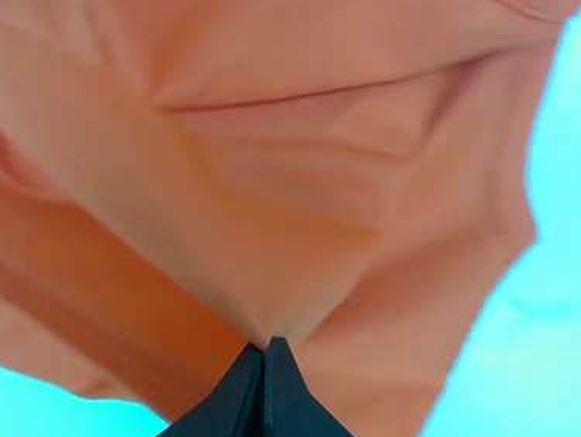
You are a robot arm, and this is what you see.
the surface at [335, 239] z-depth - 247 mm
lens-to-surface at [431, 261] distance - 257 mm
range to the surface at [19, 388] - 303 mm
